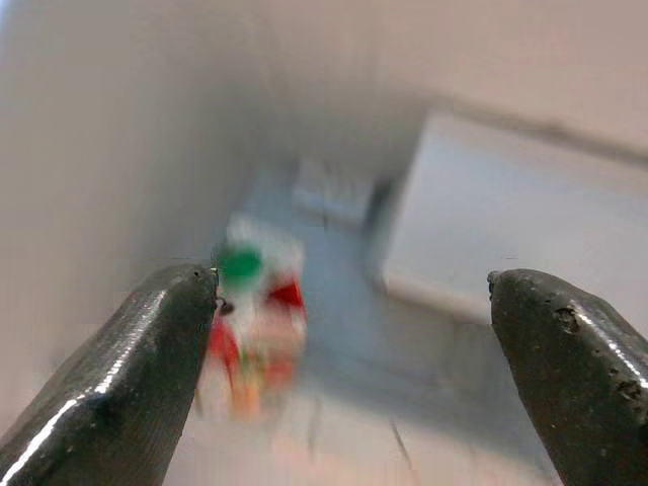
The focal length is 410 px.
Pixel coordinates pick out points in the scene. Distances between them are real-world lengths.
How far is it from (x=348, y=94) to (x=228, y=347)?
7.77 inches

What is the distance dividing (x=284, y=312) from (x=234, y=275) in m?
0.042

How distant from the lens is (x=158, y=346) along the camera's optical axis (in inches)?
2.64

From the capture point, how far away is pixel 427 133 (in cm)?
23.2

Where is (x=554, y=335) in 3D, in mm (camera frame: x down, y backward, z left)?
(18, -75, -43)

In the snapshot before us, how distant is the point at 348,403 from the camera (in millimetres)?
318

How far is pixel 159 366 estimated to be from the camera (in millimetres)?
67

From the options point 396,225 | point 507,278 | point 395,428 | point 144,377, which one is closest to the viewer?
point 144,377

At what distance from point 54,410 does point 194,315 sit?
0.100 ft

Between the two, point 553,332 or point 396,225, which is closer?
point 553,332

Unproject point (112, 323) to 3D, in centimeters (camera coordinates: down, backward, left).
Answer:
(1.4, -6.8, 3.5)

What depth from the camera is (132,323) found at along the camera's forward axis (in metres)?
0.067

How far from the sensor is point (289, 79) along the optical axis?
314mm

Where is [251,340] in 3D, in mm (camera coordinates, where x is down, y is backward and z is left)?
(62, -248, 43)

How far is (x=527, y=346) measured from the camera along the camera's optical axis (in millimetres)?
84

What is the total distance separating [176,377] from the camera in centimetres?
7.3

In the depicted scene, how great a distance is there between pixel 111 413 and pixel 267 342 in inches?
7.87

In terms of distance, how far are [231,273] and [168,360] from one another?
206 millimetres

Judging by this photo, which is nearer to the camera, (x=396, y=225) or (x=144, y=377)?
(x=144, y=377)

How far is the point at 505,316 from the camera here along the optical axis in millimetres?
92

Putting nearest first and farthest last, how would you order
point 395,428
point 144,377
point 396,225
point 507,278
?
point 144,377 < point 507,278 < point 396,225 < point 395,428

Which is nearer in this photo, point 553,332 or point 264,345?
point 553,332

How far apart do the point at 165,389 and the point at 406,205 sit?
0.185 m
